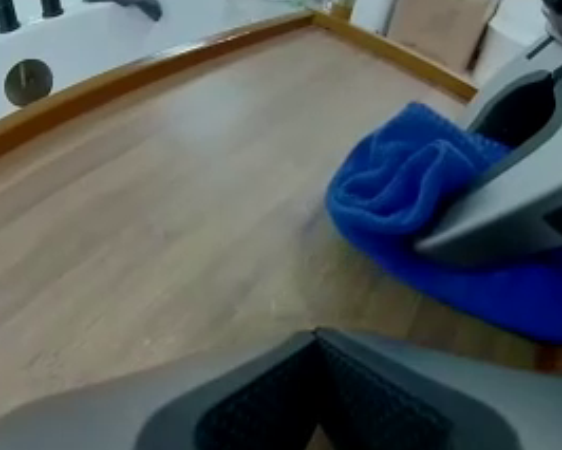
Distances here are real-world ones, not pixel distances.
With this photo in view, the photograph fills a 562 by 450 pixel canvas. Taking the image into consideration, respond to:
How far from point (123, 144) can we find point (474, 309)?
19.6 cm

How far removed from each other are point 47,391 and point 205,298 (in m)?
0.070

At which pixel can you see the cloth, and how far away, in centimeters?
(402, 184), 12.2 centimeters

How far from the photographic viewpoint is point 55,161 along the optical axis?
0.508ft

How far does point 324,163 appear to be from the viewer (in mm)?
183

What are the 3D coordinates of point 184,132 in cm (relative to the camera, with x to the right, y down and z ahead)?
(-5.8, -5.4, 18.1)

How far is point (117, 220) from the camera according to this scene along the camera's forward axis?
0.144m

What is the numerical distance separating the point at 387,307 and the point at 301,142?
10.8 cm

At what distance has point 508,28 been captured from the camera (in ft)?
5.058

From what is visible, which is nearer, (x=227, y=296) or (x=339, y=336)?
(x=339, y=336)

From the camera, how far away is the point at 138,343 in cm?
11.7

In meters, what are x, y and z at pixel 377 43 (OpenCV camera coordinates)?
(0.093, -0.178, 0.274)

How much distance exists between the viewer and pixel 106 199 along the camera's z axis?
0.149 metres

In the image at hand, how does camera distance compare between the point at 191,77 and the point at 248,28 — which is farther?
the point at 248,28

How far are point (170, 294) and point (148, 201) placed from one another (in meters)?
0.049

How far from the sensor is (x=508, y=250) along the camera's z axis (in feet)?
0.339

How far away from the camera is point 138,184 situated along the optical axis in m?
0.156

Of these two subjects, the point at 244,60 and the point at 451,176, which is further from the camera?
the point at 244,60
